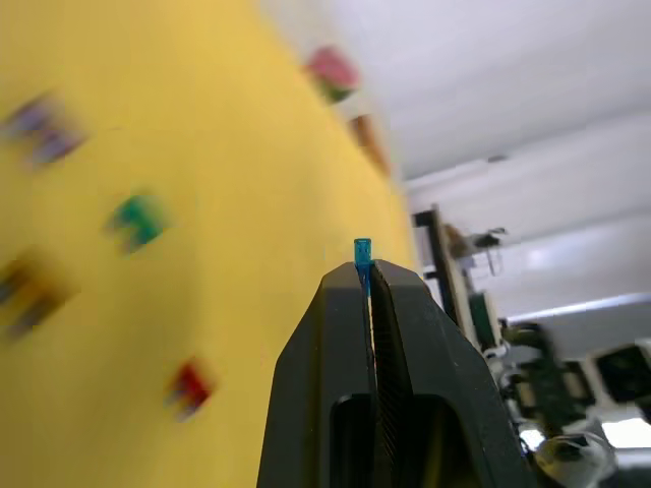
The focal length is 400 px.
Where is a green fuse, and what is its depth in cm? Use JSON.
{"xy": [136, 216], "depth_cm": 15.2}
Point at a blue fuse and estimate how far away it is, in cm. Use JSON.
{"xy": [362, 244], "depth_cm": 9.9}
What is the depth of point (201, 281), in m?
0.18
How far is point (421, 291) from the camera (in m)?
0.08
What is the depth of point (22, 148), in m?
0.12
